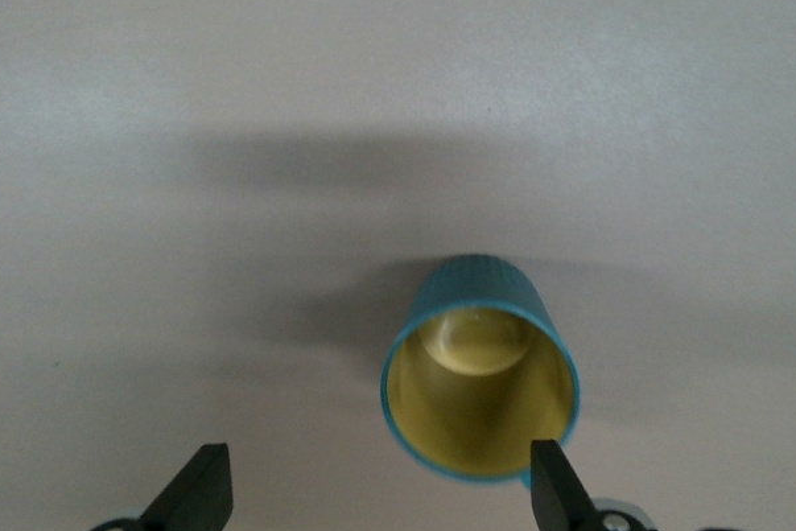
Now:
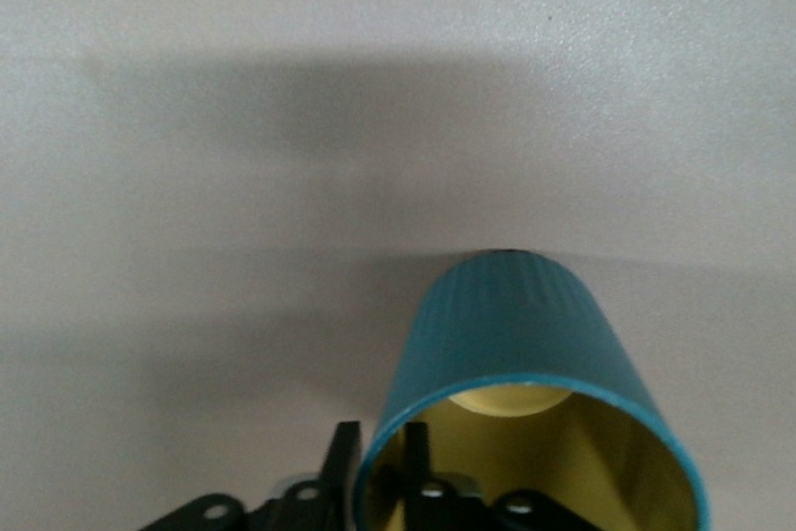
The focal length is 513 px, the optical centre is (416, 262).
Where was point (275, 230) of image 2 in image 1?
[313, 246]
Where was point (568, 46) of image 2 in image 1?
[501, 126]
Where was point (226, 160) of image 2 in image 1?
[281, 199]
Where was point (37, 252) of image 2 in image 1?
[144, 265]
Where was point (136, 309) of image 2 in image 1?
[212, 304]
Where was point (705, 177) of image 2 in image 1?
[593, 206]
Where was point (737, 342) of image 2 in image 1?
[625, 316]
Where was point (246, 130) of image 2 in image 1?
[295, 179]
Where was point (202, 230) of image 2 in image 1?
[263, 247]
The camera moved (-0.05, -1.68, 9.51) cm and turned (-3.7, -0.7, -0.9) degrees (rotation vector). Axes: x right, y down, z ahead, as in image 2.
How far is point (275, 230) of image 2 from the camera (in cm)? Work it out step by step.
Match in image 1: (313, 246)
Lens distortion: small
Corrected for the turn = (313, 246) rotated by (3.7, 0.7, 0.9) degrees = (320, 211)
Disparity in x = 320 - 275 = 45 px
Pixels from centre = 320 - 416 = -96 px
Depth = (focal length * move right - pixels from centre * move ahead) / disparity = (513 * (-0.05) - (-96) * 9.51) / 45 = (-25.65 - (-912.96)) / 45 = 887.31 / 45 = 19.7 cm
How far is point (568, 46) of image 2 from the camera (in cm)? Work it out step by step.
Match in image 1: (501, 126)
Lens distortion: small
Corrected for the turn = (501, 126) rotated by (3.7, 0.7, 0.9) degrees = (512, 91)
Disparity in x = 512 - 568 = -56 px
Pixels from centre = 512 - 416 = 96 px
Depth = (focal length * move right - pixels from centre * move ahead) / disparity = (513 * (-0.05) - 96 * 9.51) / (-56) = (-25.65 - 912.96) / (-56) = -938.61 / (-56) = 16.8 cm
